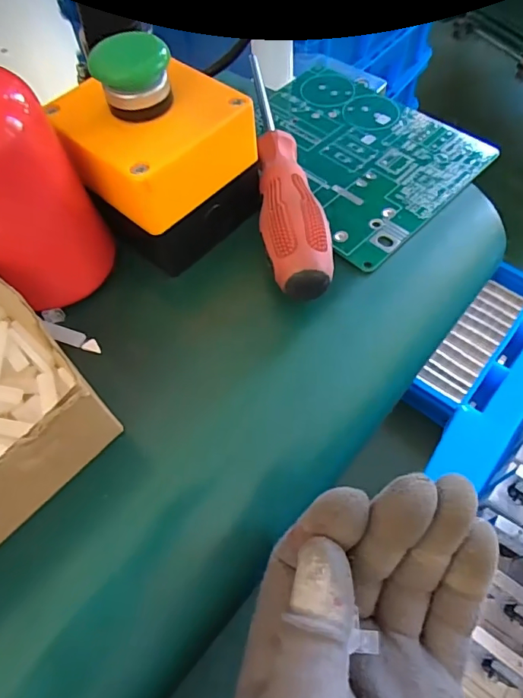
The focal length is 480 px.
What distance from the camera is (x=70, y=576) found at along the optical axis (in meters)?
0.20

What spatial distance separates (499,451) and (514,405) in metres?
0.03

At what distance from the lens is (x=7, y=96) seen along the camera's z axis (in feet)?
0.61

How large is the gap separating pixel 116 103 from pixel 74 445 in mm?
147

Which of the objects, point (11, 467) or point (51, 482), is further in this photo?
point (51, 482)

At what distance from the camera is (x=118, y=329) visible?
0.788ft

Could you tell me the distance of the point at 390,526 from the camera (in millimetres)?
177

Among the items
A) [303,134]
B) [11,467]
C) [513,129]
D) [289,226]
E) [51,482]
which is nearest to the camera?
[11,467]

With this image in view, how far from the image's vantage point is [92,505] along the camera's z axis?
20.7 cm

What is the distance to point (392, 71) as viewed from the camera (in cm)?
89.1

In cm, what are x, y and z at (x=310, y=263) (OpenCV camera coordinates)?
(2.2, -3.8, 21.6)

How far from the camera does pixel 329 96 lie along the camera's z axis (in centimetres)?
32.2

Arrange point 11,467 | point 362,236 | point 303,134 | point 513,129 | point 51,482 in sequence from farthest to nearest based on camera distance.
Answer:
1. point 513,129
2. point 303,134
3. point 362,236
4. point 51,482
5. point 11,467

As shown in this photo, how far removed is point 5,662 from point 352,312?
0.690 ft

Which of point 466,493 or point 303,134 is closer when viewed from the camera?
point 466,493

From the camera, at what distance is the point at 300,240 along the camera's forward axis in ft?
0.71

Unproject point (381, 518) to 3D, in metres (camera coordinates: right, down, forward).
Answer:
(0.044, 0.062, 0.178)

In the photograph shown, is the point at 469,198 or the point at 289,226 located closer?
the point at 289,226

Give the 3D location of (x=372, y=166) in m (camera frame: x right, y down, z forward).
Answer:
(0.065, -0.106, 0.283)

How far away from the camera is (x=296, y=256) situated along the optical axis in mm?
215

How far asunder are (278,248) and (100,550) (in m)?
0.15

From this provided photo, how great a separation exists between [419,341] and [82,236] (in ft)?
0.60

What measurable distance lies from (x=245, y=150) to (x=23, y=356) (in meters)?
0.14
